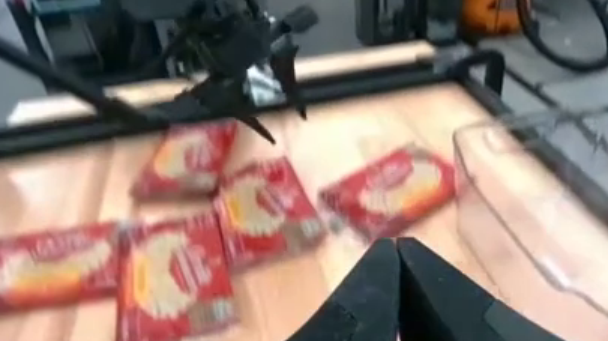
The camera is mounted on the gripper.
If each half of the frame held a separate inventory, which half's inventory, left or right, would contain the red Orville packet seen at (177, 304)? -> Left
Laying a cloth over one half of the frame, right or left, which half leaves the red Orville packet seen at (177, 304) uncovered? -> Right
